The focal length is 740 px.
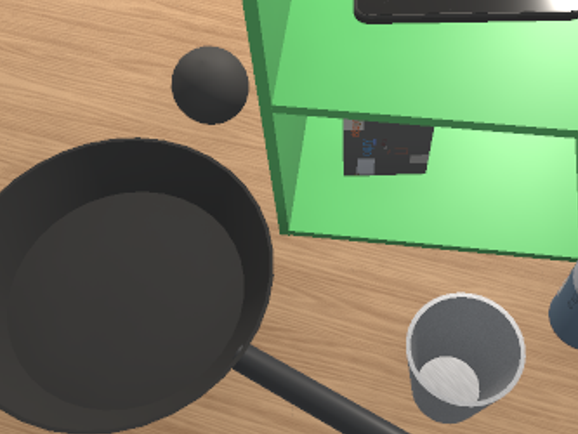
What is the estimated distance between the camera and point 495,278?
1.894 ft

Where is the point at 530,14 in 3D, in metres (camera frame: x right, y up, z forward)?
(0.156, 0.131, 0.472)

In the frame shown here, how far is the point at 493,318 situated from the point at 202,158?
0.863ft

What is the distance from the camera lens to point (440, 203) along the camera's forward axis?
23.79 inches

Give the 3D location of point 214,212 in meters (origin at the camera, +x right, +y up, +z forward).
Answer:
(-0.061, 0.003, 0.614)

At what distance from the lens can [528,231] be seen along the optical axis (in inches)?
23.10

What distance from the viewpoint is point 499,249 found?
1.906ft

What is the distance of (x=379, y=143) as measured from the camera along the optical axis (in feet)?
1.900

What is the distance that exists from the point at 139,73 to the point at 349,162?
23.1 cm

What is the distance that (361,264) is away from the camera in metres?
0.591

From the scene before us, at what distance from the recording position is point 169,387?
1.798ft

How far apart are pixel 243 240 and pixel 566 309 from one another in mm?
250

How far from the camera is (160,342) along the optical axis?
566 mm
